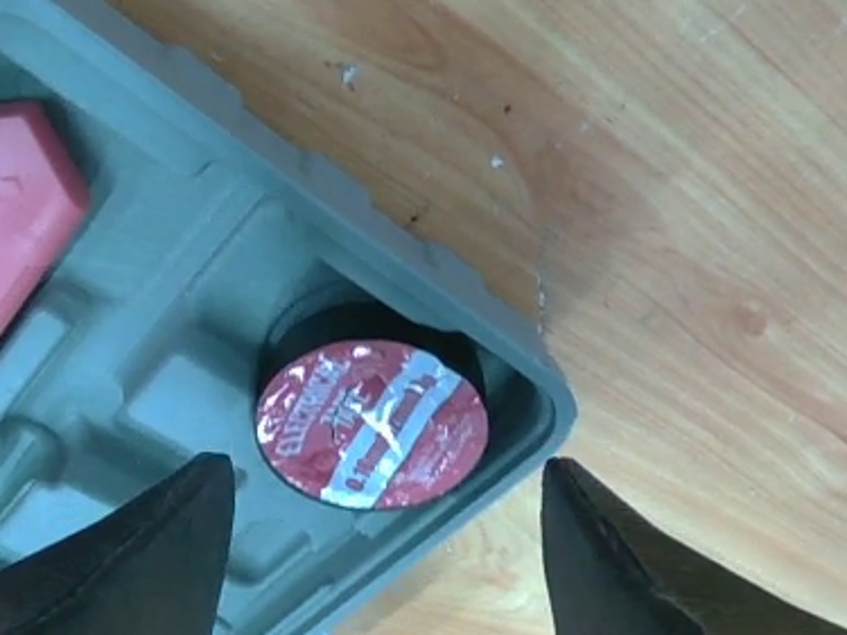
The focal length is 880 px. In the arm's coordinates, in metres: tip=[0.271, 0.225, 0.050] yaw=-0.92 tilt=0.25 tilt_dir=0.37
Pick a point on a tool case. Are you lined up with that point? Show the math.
Tool case: at (220, 233)
Spot straight below the gripper: (382, 432)
Error right in the image ≈ -0.027 m
Error up in the image ≈ 0.033 m
Image right, in the arm's axes = (cos(yaw), sin(yaw)) = (cos(-0.92), sin(-0.92)) = (0.606, -0.796)
Image up, in the arm's axes = (-sin(yaw), cos(yaw)) = (0.796, 0.606)
Move = error right * image right + error up * image up = -0.027 * (0.606, -0.796) + 0.033 * (0.796, 0.606) = (0.010, 0.041) m
Goal = tip + move = (0.271, 0.225) + (0.010, 0.041) = (0.281, 0.266) m
Length of the move = sqrt(0.010^2 + 0.041^2) = 0.042 m
Lined up (within 0.02 m)? 0.042 >= 0.02, so no
